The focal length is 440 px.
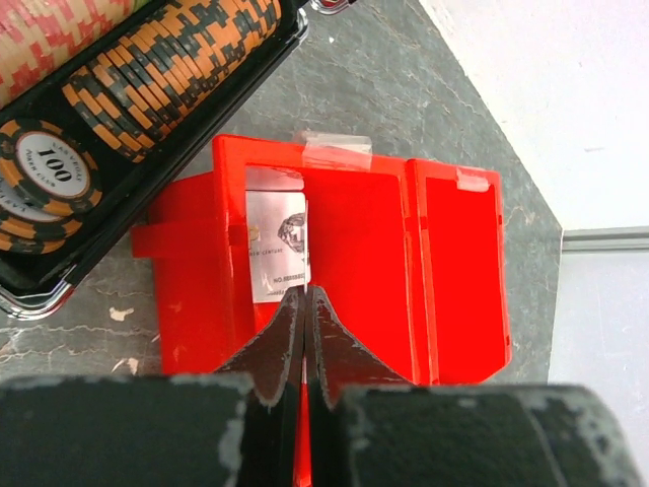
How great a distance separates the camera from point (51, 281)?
14.8 centimetres

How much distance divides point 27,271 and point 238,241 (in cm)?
7.0

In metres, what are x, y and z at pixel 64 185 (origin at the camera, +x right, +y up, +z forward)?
(-0.096, 0.022, 0.158)

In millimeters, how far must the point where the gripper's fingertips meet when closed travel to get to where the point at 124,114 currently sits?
97

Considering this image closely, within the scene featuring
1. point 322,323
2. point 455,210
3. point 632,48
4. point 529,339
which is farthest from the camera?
point 529,339

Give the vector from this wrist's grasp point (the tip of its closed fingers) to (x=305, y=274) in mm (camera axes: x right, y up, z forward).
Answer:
(-5, 1, 111)

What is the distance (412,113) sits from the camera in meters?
0.387

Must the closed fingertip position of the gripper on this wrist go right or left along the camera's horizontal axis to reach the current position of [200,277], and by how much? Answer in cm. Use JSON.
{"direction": "left", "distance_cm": 4.2}

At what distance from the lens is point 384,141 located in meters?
0.355

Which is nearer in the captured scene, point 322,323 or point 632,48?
point 322,323

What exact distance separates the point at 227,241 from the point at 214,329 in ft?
0.123

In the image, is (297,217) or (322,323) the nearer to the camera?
(322,323)

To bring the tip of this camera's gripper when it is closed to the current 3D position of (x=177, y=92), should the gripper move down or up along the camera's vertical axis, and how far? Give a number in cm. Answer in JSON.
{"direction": "up", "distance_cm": 8.1}

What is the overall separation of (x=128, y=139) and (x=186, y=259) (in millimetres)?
51

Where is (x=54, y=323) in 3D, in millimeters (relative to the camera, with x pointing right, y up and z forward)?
(-113, -33, 178)

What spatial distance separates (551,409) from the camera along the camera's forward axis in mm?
32

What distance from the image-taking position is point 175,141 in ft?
0.628

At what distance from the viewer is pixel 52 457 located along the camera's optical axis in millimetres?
29

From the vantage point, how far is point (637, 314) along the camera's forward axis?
2.041 feet

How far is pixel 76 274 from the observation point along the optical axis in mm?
152

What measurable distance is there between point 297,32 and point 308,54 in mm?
59

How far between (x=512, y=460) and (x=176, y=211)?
0.566 ft

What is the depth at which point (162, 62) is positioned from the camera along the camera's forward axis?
17.3cm

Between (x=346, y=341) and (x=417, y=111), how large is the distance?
33.5 centimetres

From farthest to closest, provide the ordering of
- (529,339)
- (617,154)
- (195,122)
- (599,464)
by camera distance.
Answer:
(529,339) > (617,154) > (195,122) > (599,464)

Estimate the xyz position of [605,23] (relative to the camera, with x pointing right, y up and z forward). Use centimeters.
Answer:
(24.4, 19.1, 38.6)

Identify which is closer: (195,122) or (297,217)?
(195,122)
